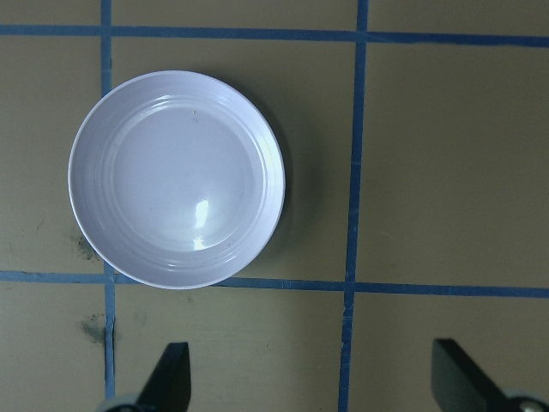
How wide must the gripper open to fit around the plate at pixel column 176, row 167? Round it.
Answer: Probably around 8 in.
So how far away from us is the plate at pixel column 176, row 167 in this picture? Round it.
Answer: The camera is 15 in from the plate at pixel column 176, row 167.
